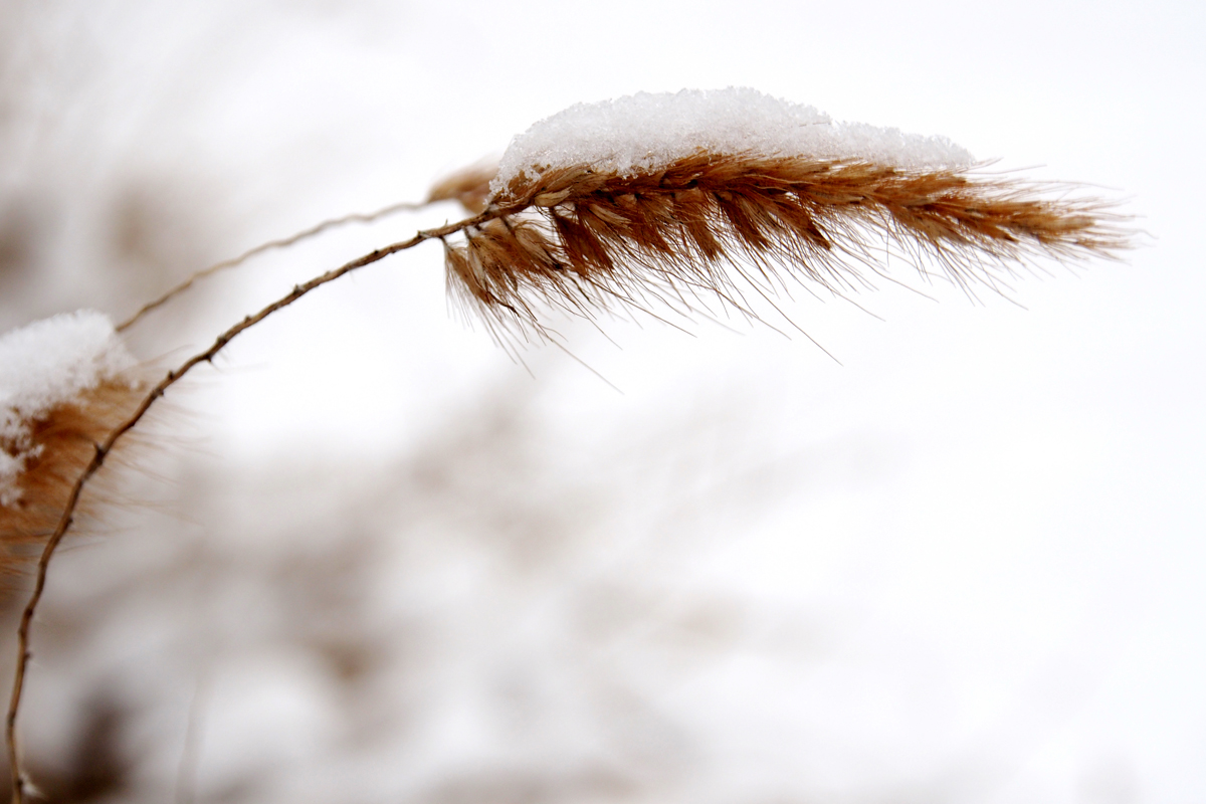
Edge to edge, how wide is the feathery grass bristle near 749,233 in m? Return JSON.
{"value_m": 0.017}
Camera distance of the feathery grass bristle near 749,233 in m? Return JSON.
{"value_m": 0.079}
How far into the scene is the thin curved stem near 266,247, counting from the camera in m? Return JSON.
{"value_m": 0.094}
